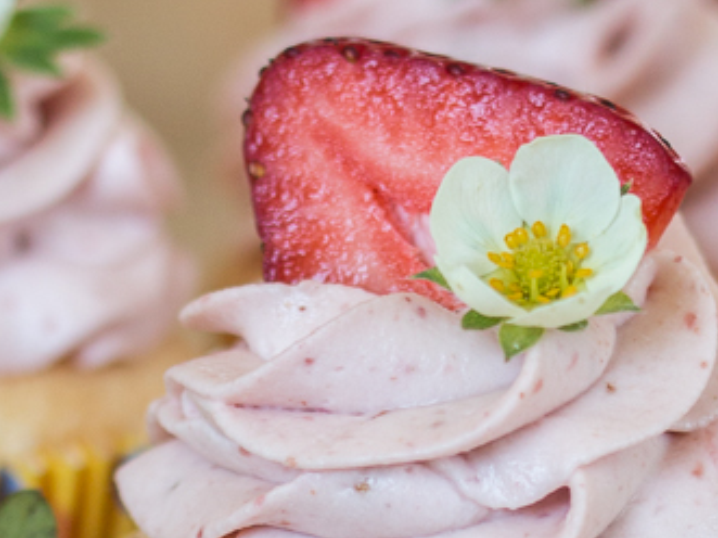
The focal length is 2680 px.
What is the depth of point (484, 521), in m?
0.235
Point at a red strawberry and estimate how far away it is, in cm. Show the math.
Location: (400, 152)
Edges: (248, 165), (651, 131)
Span in pixels = sqrt((651 - 248)**2 + (165 - 131)**2) = 404 px
True span ~ 3.7 cm
Depth = focal length * true span / span in pixels = 2680 * 3.7 / 404 = 24.5 cm
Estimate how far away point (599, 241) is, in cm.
22.8
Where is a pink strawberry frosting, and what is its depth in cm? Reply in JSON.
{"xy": [471, 465], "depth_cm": 23.5}
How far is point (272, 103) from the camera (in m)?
0.247
